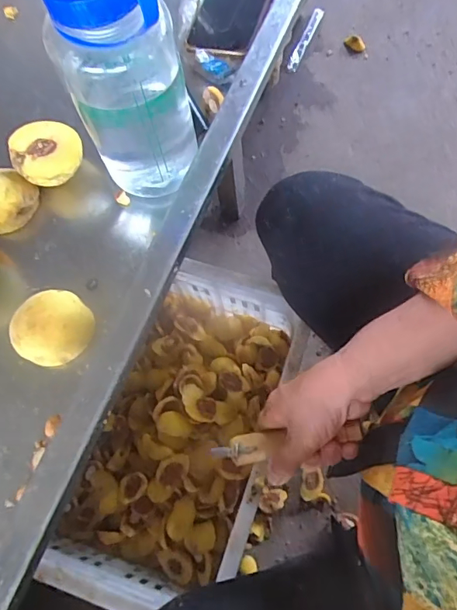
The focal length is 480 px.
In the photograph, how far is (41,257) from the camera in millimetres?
455

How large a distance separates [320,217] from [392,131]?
60.9cm

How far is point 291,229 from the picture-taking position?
0.458m

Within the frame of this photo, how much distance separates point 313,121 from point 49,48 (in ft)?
2.352

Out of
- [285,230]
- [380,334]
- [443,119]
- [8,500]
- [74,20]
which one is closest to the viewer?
[74,20]

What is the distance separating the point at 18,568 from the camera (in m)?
0.329

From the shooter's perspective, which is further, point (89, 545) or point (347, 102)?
point (347, 102)

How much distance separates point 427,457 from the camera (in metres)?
0.296

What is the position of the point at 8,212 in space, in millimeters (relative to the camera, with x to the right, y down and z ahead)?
(-203, -87, 449)

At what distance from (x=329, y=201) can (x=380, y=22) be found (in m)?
0.830

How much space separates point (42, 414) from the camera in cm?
41.2

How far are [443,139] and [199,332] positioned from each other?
2.151 feet

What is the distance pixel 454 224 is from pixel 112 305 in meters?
0.700

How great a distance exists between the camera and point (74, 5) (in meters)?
0.281

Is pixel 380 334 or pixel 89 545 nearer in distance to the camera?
pixel 380 334

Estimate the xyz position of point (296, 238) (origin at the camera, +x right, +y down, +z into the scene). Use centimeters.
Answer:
(6.6, -6.5, 45.9)

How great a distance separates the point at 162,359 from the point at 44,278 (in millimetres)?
246

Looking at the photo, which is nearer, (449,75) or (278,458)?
(278,458)

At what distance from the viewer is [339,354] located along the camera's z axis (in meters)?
0.365

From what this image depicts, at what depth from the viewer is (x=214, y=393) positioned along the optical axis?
0.607 meters

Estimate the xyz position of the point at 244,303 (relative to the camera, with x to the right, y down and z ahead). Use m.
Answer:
(0.022, -0.003, 0.630)

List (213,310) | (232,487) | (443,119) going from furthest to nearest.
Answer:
(443,119), (213,310), (232,487)

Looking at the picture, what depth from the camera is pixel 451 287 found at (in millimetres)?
332
